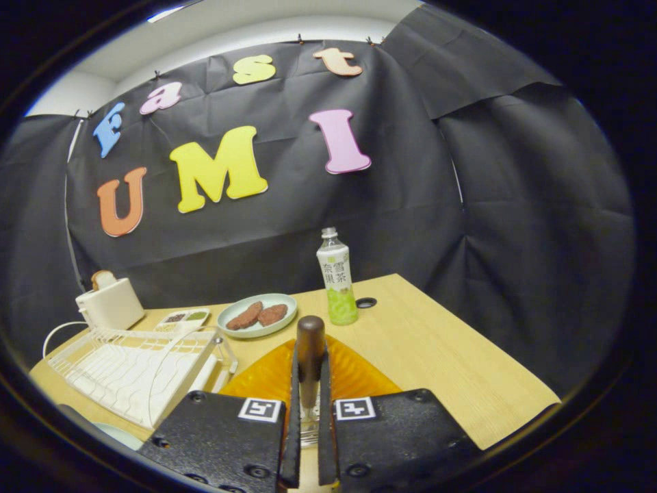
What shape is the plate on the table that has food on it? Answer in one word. Round
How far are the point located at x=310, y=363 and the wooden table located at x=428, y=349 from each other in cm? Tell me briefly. Roughly 27.7 cm.
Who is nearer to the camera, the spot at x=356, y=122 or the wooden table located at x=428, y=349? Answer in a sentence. The nearer one is the wooden table located at x=428, y=349.
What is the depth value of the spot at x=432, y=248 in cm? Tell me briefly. 78.5 cm, roughly.
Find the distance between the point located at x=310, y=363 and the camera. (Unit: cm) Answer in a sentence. The camera is 10.3 cm from the point located at x=310, y=363.
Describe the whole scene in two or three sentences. A light wooden table stands in front of black cloth hung on the walls, with large colourful letters reading "Fast UMI" on it. On the table are a white toaster with bread in it, a white wire rack, a plate with brown patties and a drink bottle. A black gripper in the foreground is holding something with a brown handle.
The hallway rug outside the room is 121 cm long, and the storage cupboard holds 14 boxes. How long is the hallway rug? 121 cm
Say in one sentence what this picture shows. It shows a fisheye view of a gripper holding a brown-handled object at a wooden table set with food, a drink and kitchen items.
